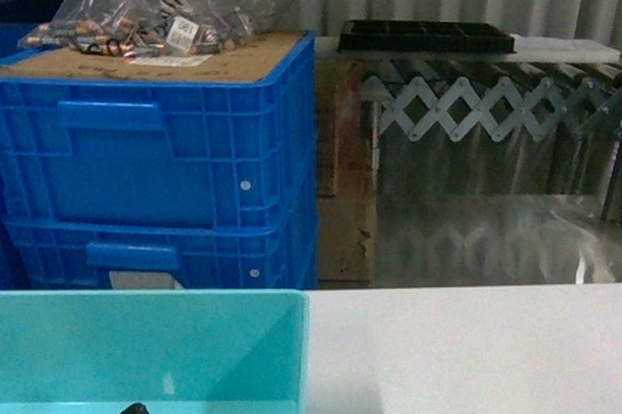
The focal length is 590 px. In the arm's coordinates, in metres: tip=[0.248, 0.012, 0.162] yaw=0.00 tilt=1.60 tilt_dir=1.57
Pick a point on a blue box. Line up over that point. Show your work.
Blue box: pixel (283, 392)
Going straight down, the gripper lands: below the image
Error right in the image ≈ -0.056 m
Error up in the image ≈ 0.287 m
Image right, in the arm's axes = (cos(yaw), sin(yaw)) = (cos(0.00), sin(0.00)) = (1.000, 0.000)
Image up, in the arm's axes = (-sin(yaw), cos(yaw)) = (0.000, 1.000)
Move = error right × image right + error up × image up = -0.056 × (1.000, 0.000) + 0.287 × (0.000, 1.000) = (-0.056, 0.287) m
Goal = tip + move = (0.248, 0.012) + (-0.056, 0.287) = (0.192, 0.299) m
Distance to move = √((-0.056)² + 0.287²) = 0.292 m
Lined up before the move (within 0.02 m)? 0.292 ≥ 0.02, so no
